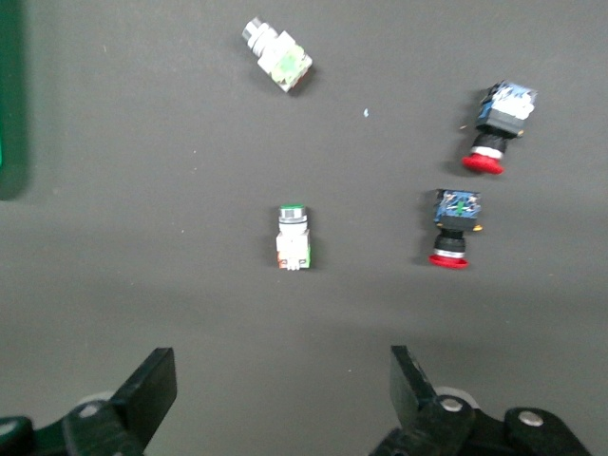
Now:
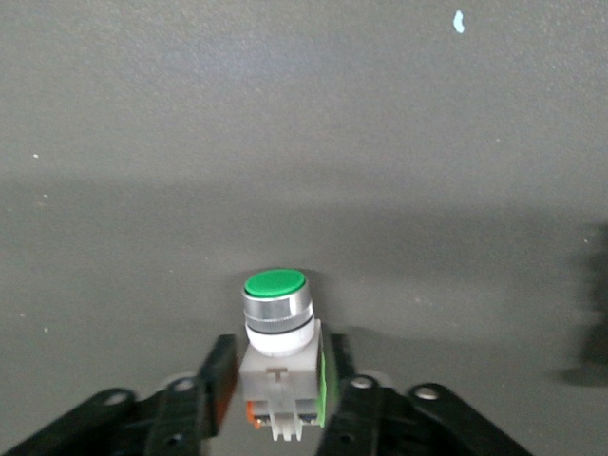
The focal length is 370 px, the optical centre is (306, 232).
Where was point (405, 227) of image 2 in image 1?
[345, 189]
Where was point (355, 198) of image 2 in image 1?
[326, 176]
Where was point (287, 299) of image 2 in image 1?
[296, 210]
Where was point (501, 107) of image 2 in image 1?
[382, 144]
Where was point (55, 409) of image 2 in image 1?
[178, 272]
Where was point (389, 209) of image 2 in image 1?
[339, 182]
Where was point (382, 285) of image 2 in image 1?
[336, 214]
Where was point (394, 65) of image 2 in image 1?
[343, 126]
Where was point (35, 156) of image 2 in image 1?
[195, 151]
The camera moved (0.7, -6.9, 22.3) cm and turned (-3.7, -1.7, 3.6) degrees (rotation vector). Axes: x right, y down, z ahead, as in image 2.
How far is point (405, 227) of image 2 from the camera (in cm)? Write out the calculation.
In image 1: (345, 189)
Lens distortion: small
Without the rotation = (345, 189) rotated by (3.7, 1.7, -3.6) degrees = (353, 162)
Shift in y = 162 - 227 = -65 px
Pixels from centre = 162 - 232 = -70 px
Depth = (focal length * move down - pixels from centre * move ahead) / shift = (370 * (-6.9) - (-70) * 22.3) / (-65) = (-2553 - (-1561)) / (-65) = -992 / (-65) = 15.3 cm
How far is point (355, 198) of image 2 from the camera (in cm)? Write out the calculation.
In image 1: (326, 176)
Lens distortion: small
Without the rotation = (326, 176) rotated by (3.7, 1.7, -3.6) degrees = (333, 150)
Shift in y = 150 - 198 = -48 px
Pixels from centre = 150 - 232 = -82 px
Depth = (focal length * move down - pixels from centre * move ahead) / shift = (370 * (-6.9) - (-82) * 22.3) / (-48) = (-2553 - (-1828.6)) / (-48) = -724.4 / (-48) = 15.1 cm
